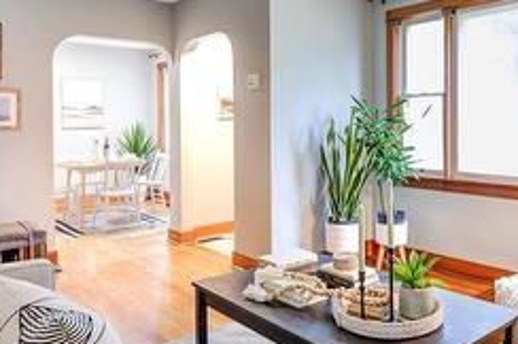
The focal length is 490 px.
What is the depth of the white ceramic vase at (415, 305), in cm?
165.1
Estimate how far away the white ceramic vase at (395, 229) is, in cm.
281.1
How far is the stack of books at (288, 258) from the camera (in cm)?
241.8
